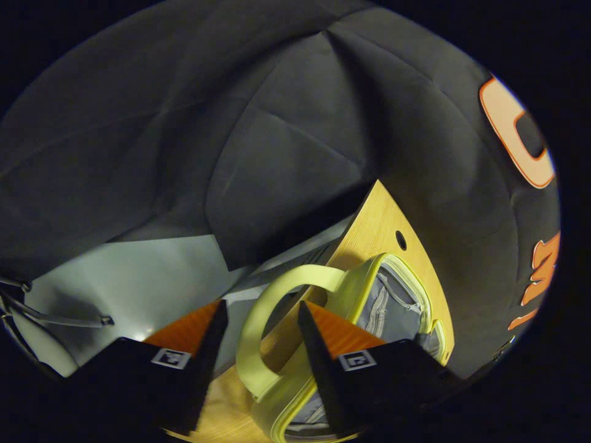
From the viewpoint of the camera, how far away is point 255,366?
0.11 meters

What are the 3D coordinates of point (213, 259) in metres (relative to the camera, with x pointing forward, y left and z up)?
(0.832, 0.371, -0.199)

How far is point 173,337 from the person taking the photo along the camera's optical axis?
7.2 centimetres

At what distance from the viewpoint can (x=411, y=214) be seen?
534 millimetres

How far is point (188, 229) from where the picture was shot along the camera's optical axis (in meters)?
0.75

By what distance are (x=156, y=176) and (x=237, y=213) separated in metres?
0.33

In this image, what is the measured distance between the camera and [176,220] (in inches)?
26.25

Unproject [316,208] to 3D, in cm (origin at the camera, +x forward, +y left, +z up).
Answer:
(68.8, -7.5, 5.0)

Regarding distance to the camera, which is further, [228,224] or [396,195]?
[228,224]

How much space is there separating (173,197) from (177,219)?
0.13 metres

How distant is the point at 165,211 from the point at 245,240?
352 mm

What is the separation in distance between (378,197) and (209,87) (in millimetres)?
529

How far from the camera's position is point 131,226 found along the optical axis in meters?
0.53

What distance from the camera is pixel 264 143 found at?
20.86 inches

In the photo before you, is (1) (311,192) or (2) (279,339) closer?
(2) (279,339)

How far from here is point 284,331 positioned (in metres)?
0.17

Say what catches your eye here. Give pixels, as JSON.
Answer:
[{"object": "lid-side handle", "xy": [265, 314]}]

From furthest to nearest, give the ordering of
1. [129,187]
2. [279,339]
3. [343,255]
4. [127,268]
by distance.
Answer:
[127,268], [129,187], [343,255], [279,339]
